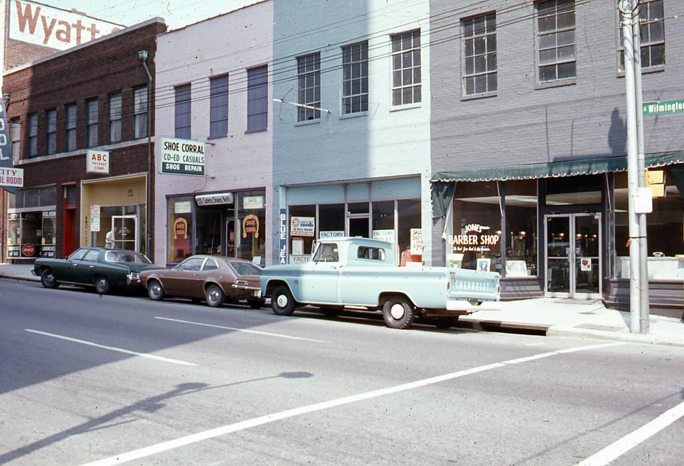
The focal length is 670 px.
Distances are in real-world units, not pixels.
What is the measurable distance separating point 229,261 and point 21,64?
87.3 ft

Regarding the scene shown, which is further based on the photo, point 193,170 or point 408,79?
point 193,170

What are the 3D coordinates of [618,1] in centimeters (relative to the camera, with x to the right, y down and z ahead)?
(673, -563, 1628)

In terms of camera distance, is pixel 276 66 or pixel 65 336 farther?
pixel 276 66

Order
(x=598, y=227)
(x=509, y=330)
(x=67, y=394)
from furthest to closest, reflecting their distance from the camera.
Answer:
(x=598, y=227)
(x=509, y=330)
(x=67, y=394)

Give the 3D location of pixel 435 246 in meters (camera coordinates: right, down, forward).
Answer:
(2.70, 0.38, 19.30)

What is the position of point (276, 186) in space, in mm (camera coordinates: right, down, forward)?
(-2273, -1632, 23391)

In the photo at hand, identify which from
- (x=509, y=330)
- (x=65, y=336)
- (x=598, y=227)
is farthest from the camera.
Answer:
(x=598, y=227)

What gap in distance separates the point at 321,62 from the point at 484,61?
19.5 ft

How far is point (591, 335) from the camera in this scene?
12828mm

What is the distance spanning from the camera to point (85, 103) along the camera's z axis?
31297mm

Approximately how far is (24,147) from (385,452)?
34.8m

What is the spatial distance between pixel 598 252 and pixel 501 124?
4.24m

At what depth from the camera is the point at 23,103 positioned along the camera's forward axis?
35094 millimetres

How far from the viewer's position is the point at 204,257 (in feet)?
59.8

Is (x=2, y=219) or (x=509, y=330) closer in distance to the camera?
(x=509, y=330)

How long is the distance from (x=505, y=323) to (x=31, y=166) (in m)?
28.5

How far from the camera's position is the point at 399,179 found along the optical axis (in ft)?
67.3

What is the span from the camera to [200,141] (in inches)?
993

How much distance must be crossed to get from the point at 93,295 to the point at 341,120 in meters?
9.38

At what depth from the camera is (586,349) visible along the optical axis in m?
11.2

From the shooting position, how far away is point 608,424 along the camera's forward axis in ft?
20.4

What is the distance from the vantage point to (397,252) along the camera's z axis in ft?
67.0
